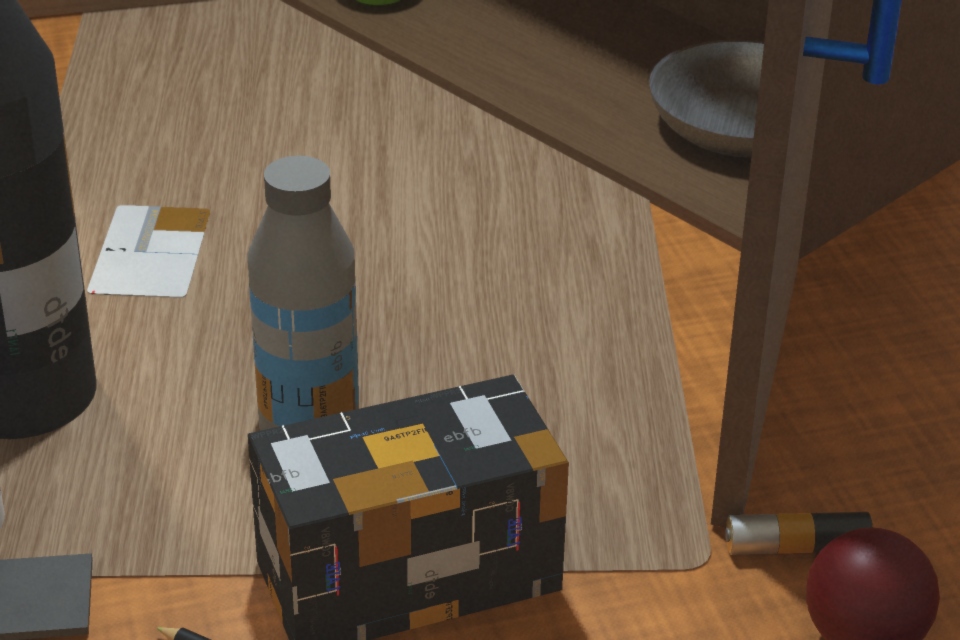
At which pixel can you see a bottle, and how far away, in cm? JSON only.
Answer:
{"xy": [302, 299], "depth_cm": 91.4}

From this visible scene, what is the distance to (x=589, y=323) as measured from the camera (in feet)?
3.471

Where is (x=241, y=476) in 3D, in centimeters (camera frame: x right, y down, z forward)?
(-11.5, 7.5, 95.6)

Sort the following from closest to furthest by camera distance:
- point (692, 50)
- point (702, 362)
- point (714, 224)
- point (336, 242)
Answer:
point (336, 242)
point (702, 362)
point (714, 224)
point (692, 50)

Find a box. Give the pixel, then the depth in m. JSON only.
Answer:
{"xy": [409, 511], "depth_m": 0.833}

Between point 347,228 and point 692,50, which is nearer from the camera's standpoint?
point 347,228

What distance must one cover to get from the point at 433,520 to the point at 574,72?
0.487 metres

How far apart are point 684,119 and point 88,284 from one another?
1.157ft

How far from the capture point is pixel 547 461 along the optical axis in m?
0.849

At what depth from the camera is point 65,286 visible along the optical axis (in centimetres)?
94.6

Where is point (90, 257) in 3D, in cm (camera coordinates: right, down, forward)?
(-21.6, -3.5, 110.1)

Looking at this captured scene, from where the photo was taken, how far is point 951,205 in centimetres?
115.6

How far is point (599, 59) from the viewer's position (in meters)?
1.271

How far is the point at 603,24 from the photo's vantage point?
4.293 ft

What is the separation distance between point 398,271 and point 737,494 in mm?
264

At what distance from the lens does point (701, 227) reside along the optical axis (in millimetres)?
1131

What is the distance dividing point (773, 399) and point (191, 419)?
0.963ft

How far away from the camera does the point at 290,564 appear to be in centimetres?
82.8

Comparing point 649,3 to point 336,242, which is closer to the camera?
point 336,242
